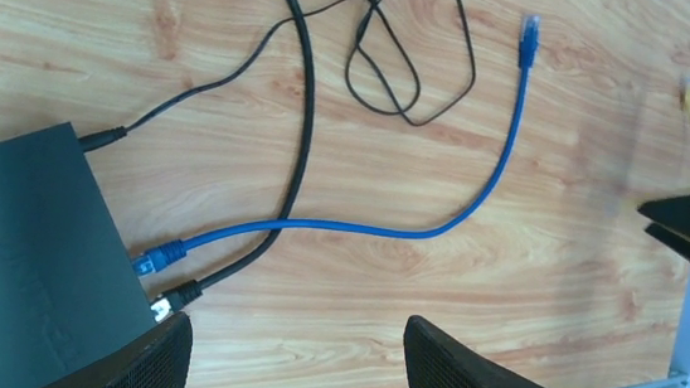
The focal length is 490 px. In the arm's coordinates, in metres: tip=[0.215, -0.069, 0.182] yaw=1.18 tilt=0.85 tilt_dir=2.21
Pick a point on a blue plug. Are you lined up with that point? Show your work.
Blue plug: pixel (156, 260)
Going straight down, the gripper lands at: (159, 252)
Error right in the picture ≈ -0.001 m
Error up in the picture ≈ -0.005 m
Picture right, in the arm's axes = (cos(yaw), sin(yaw)) = (cos(1.18), sin(1.18)) = (0.381, 0.925)
Picture up, in the arm's axes = (-sin(yaw), cos(yaw)) = (-0.925, 0.381)
Move = error right * picture right + error up * picture up = -0.001 * (0.381, 0.925) + (-0.005) * (-0.925, 0.381) = (0.004, -0.003) m
Target = tip + move = (0.215, -0.069) + (0.004, -0.003) = (0.219, -0.072) m
Distance to move = sqrt(0.004^2 + (-0.003)^2) = 0.005 m
Lined up (within 0.02 m)? 0.005 < 0.02, so yes
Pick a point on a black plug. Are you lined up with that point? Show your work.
Black plug: pixel (185, 291)
Going straight down, the gripper lands at: (159, 252)
Error right in the picture ≈ 0.016 m
Error up in the picture ≈ -0.026 m
Picture right, in the arm's axes = (cos(yaw), sin(yaw)) = (cos(1.18), sin(1.18)) = (0.381, 0.925)
Picture up, in the arm's axes = (-sin(yaw), cos(yaw)) = (-0.925, 0.381)
Move = error right * picture right + error up * picture up = 0.016 * (0.381, 0.925) + (-0.026) * (-0.925, 0.381) = (0.030, 0.005) m
Target = tip + move = (0.215, -0.069) + (0.030, 0.005) = (0.245, -0.064) m
Distance to move = sqrt(0.030^2 + 0.005^2) = 0.030 m
Lined up (within 0.02 m)? 0.030 >= 0.02, so no
